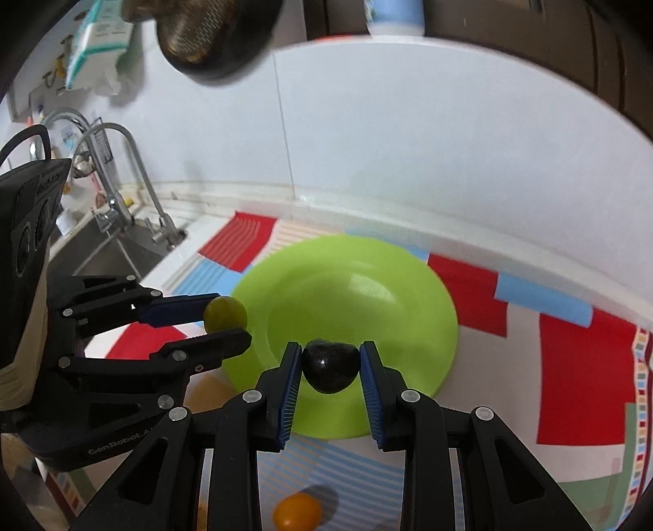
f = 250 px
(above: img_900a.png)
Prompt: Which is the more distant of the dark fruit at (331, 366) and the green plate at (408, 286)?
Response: It's the green plate.

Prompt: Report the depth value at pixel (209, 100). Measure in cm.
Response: I'd estimate 25.6 cm.

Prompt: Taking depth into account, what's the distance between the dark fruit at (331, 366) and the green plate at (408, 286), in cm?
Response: Close to 16.0 cm.

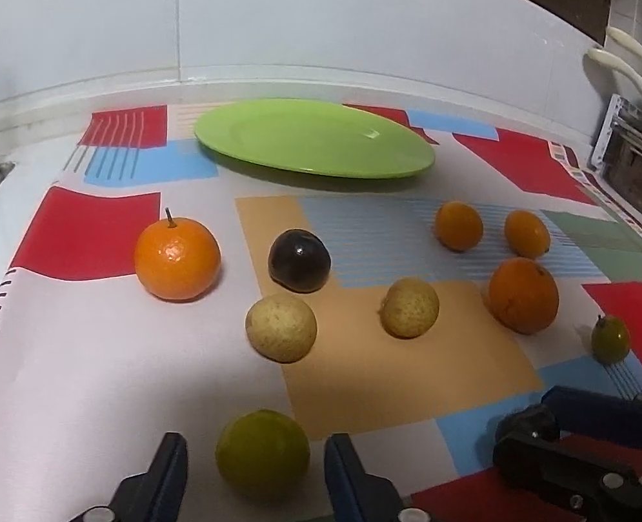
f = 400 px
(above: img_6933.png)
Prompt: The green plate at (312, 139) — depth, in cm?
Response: The green plate at (312, 139) sits about 37.3 cm away.

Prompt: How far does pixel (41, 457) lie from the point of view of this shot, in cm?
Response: Approximately 9.9 cm.

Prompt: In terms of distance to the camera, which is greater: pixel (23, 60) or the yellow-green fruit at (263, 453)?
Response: Probably pixel (23, 60).

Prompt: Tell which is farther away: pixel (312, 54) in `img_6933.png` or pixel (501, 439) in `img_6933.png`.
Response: Pixel (312, 54) in `img_6933.png` is further.

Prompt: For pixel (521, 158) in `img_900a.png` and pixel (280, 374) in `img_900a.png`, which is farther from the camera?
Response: I'd go with pixel (521, 158) in `img_900a.png`.

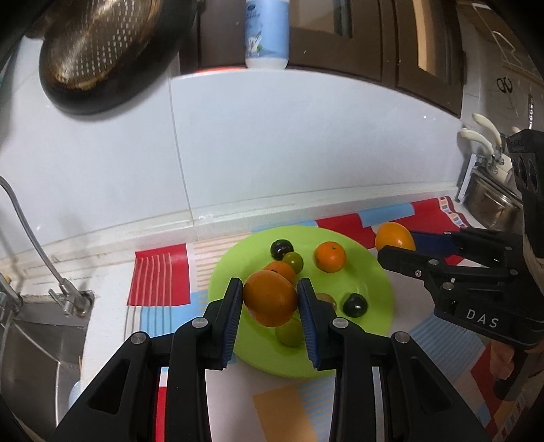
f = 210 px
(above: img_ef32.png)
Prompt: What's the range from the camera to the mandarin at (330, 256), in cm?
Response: Roughly 24.8 cm.

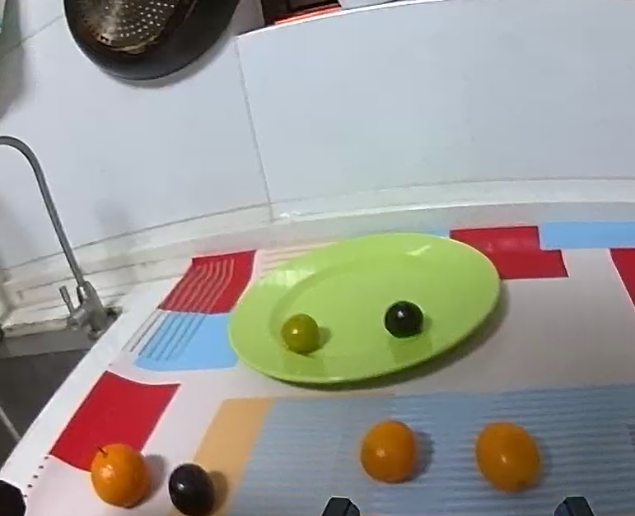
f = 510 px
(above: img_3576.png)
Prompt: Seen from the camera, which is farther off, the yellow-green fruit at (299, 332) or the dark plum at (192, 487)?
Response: The yellow-green fruit is more distant.

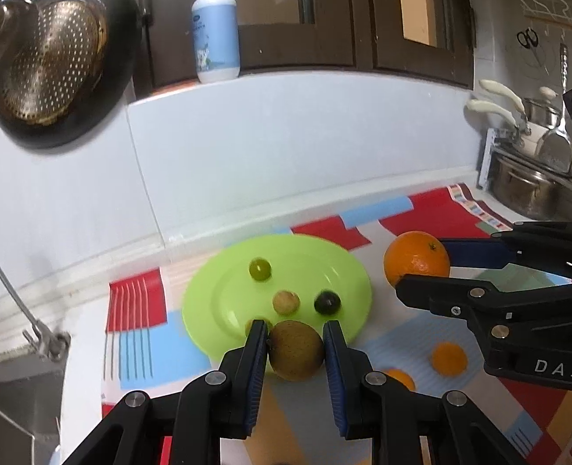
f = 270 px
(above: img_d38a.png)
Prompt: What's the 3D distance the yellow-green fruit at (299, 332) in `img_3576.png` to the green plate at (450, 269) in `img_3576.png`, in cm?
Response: Around 14.3 cm, point to point.

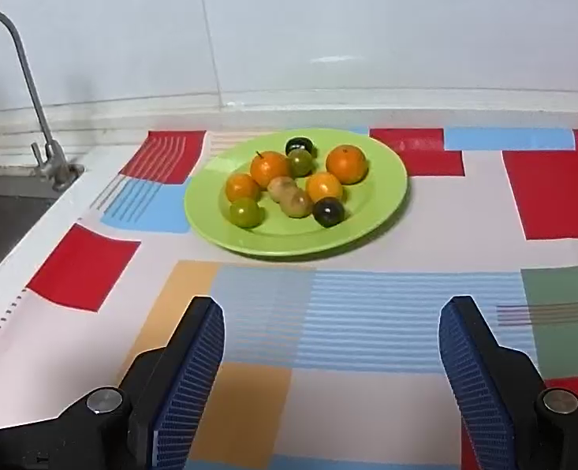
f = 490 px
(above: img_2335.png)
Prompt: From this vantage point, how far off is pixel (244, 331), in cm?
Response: It's roughly 35.6 cm from the lens.

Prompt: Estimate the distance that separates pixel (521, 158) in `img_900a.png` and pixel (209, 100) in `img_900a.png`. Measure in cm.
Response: About 38.6 cm.

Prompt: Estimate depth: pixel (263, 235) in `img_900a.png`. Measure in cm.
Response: That's 33.2 cm.

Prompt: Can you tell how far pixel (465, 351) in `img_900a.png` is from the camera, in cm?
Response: Estimated at 20.3 cm.

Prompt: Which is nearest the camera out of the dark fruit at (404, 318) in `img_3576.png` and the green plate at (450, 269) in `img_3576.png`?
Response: It looks like the dark fruit is nearer.

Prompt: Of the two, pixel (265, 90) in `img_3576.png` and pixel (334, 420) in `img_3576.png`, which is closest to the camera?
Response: pixel (334, 420) in `img_3576.png`

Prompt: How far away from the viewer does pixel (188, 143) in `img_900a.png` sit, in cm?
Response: Depth: 33.0 cm.

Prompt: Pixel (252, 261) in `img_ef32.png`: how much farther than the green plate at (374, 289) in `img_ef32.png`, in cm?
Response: Pixel (252, 261) in `img_ef32.png` is 4.5 cm farther back.

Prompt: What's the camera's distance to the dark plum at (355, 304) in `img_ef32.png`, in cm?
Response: It's about 19.7 cm away.

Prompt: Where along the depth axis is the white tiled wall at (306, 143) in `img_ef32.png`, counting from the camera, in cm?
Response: Maybe 27.2 cm.

